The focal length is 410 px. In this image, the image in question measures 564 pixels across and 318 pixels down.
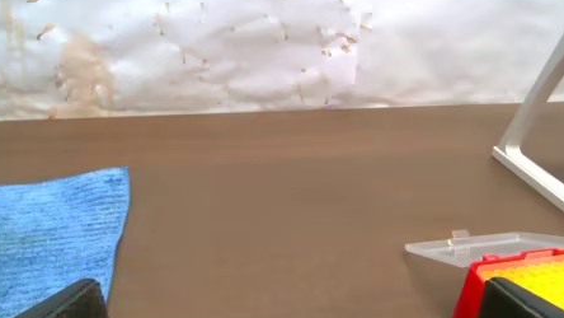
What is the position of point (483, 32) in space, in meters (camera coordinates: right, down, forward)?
(0.325, -0.204, 0.657)

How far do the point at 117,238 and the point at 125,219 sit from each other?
3.3cm

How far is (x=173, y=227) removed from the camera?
387 millimetres

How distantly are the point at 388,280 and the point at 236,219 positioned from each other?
15.0 cm

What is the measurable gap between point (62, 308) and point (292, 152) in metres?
0.446

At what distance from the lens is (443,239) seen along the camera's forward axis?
0.392m

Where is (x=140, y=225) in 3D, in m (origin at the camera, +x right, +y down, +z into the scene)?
(-0.132, 0.062, 0.386)

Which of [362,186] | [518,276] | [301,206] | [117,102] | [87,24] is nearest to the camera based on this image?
[518,276]

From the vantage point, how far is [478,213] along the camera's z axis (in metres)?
0.433

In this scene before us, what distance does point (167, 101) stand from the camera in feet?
1.959

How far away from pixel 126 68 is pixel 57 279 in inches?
13.01

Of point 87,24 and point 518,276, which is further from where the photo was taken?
point 87,24

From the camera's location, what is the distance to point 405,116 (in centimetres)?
64.2

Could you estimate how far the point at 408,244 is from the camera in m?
0.380

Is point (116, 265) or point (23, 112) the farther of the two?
point (23, 112)

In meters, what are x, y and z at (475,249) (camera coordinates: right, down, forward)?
(0.179, 0.084, 0.379)

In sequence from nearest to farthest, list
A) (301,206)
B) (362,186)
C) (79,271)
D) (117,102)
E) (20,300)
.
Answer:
(20,300)
(79,271)
(301,206)
(362,186)
(117,102)

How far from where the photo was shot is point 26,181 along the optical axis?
43.8 centimetres

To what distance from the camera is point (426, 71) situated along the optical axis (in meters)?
0.667

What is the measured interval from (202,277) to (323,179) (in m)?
0.192

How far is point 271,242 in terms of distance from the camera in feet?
1.235

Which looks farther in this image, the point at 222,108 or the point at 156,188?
the point at 222,108

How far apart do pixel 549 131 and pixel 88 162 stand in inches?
25.60
